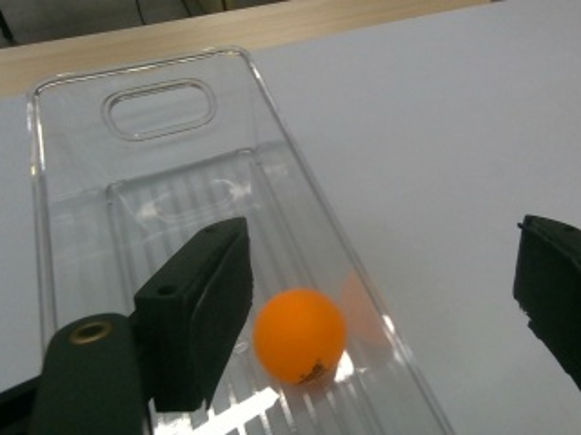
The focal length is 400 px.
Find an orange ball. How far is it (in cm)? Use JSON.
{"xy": [300, 321], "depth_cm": 16.3}
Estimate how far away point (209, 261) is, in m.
0.078
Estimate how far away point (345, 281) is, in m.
0.215
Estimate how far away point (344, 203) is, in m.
0.244
